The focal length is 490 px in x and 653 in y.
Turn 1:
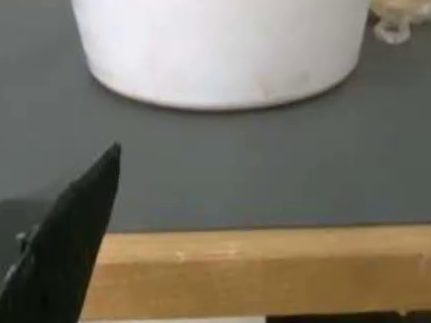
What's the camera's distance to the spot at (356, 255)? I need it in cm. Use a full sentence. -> From where the picture was taken, the spot at (356, 255) is about 19.7 cm away.
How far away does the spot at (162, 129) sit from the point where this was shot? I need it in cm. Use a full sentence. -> The camera's distance to the spot at (162, 129) comes out to 27.8 cm.
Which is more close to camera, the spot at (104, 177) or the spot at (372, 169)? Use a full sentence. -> Between the spot at (372, 169) and the spot at (104, 177), the nearer to the camera turns out to be the spot at (104, 177).
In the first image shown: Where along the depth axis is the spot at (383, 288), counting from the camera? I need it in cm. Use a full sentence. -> The picture puts the spot at (383, 288) at a depth of 20.2 cm.
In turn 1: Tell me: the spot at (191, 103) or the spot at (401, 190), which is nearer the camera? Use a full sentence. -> Weighing the spot at (191, 103) against the spot at (401, 190) for camera distance, the nearer is the spot at (401, 190).
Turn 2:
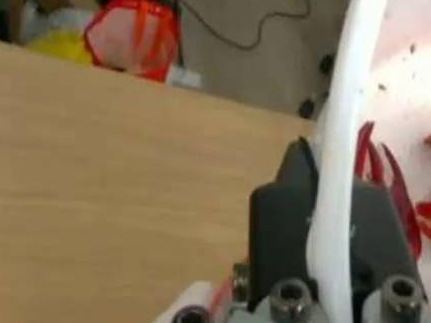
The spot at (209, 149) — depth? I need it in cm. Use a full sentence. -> The distance between the lens and the spot at (209, 149) is 58.5 cm.
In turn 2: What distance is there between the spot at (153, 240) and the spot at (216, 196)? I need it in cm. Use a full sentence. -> distance from the spot at (153, 240) to the spot at (216, 196) is roughly 9.2 cm
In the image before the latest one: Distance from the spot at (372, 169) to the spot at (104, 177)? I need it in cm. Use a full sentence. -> Taking depth into account, the spot at (104, 177) and the spot at (372, 169) are 15.3 cm apart.
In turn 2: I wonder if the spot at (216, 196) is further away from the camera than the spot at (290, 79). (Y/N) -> N
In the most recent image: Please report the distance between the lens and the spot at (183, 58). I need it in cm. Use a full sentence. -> From the lens, the spot at (183, 58) is about 204.8 cm away.
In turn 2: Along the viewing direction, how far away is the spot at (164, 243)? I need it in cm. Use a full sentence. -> The picture puts the spot at (164, 243) at a depth of 49.0 cm.
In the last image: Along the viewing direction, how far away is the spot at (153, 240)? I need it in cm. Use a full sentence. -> Relative to the camera, the spot at (153, 240) sits at a depth of 48.6 cm.
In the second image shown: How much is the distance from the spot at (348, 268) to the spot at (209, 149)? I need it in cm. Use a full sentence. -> In the real scene, the spot at (348, 268) and the spot at (209, 149) are separated by 48.1 cm, point to point.
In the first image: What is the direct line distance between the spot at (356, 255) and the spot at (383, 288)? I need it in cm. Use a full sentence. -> The 3D distance between the spot at (356, 255) and the spot at (383, 288) comes to 1.8 cm.
